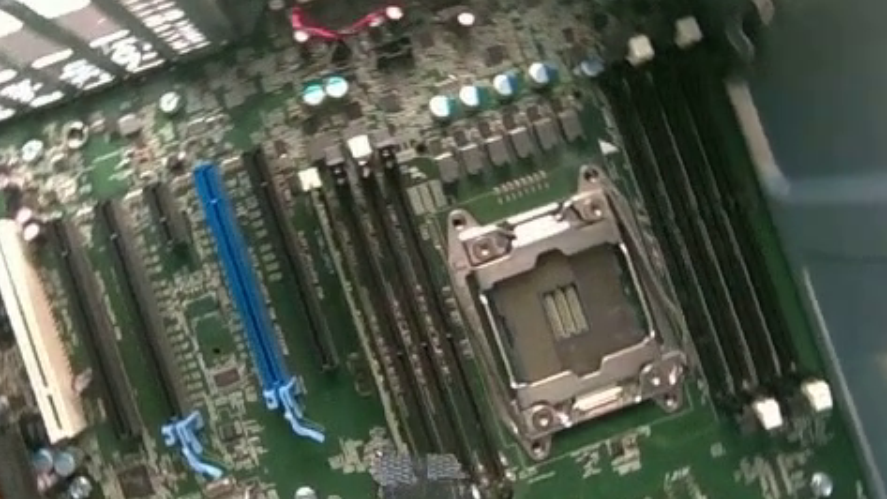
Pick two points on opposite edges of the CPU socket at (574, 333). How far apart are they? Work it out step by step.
Actual size: about 8.4 cm
Opposite edges: (531, 210), (602, 414)
Apparent size = sqrt((602 - 531)^2 + (414 - 210)^2) = 216 px
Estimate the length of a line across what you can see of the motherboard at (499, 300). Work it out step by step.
Actual size: about 30.5 cm
Opposite edges: (37, 470), (764, 204)
Apparent size = sqrt((764 - 37)^2 + (470 - 204)^2) = 774 px
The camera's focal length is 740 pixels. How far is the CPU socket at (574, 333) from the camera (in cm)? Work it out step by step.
Distance from the camera = focal length * actual size / apparent size = 740 * 8.4 / 216 = 28.8 cm
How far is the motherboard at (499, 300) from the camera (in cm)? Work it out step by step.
Distance from the camera = focal length * actual size / apparent size = 740 * 30.5 / 774 = 29.2 cm
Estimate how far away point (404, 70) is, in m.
0.297
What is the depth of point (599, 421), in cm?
29.2
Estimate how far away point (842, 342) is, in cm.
27.8
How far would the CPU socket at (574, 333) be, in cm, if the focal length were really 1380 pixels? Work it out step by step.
Distance from the camera = focal length * actual size / apparent size = 1380 * 8.4 / 216 = 53.7 cm
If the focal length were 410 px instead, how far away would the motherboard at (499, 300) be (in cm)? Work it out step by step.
Distance from the camera = focal length * actual size / apparent size = 410 * 30.5 / 774 = 16.2 cm
